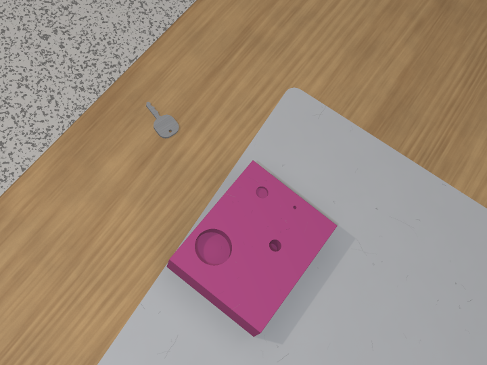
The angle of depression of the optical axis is 66°.
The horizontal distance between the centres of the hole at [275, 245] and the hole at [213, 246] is 7.0 cm.
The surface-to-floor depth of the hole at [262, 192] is 0.5 cm.
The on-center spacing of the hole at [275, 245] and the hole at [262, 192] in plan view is 6.4 cm.
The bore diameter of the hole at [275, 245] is 1.4 cm.
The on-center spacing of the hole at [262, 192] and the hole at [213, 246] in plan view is 8.7 cm.
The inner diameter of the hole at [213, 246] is 4.1 cm.
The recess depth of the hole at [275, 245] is 1.8 cm.
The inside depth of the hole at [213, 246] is 1.4 cm.
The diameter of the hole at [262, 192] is 1.5 cm.
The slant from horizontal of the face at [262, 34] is 0°.
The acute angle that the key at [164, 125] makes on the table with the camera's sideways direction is 51°.
